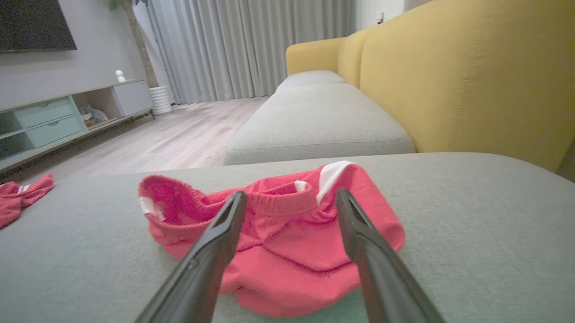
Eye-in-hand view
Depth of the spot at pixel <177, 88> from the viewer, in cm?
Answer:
363.1 cm
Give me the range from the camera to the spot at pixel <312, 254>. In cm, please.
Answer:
16.9 cm
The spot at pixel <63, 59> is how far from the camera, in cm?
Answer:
202.8 cm
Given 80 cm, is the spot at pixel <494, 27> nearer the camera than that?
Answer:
yes
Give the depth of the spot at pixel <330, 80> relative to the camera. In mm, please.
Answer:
1702 mm
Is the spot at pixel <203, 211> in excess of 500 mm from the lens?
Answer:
no
